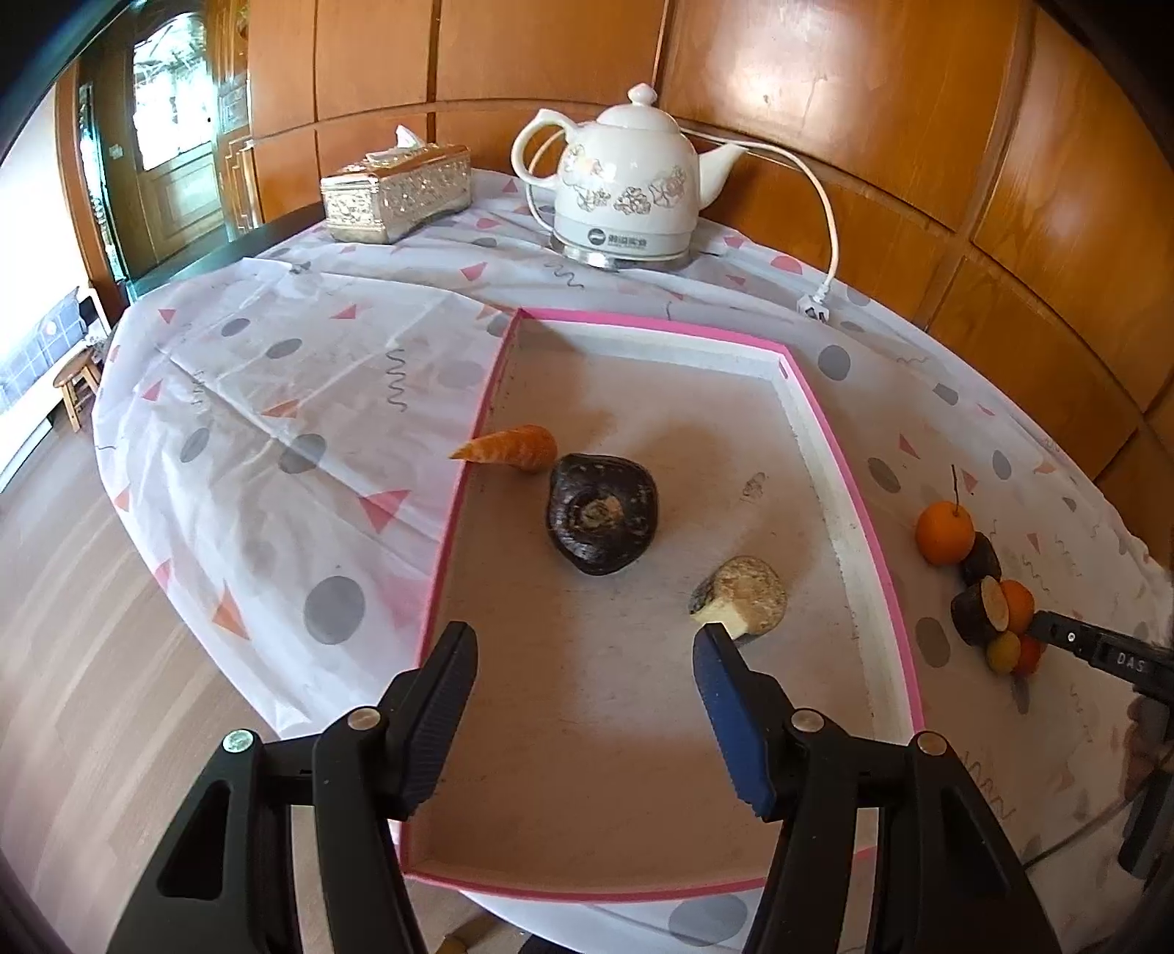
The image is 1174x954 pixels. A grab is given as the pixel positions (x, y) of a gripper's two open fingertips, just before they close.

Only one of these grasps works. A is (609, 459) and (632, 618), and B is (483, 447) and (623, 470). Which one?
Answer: A

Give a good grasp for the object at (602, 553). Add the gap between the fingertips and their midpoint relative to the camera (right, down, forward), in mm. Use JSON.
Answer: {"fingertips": [[519, 513], [675, 545]], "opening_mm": 69, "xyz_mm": [6, 8, 194]}

